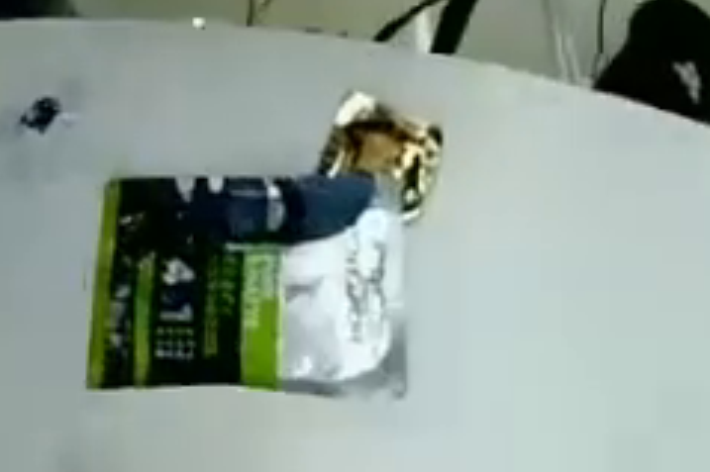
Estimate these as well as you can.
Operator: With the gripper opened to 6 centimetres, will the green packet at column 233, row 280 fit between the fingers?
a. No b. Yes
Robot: a.
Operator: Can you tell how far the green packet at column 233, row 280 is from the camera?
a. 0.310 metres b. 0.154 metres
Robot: a.
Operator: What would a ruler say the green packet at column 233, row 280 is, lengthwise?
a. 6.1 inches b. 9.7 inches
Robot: a.
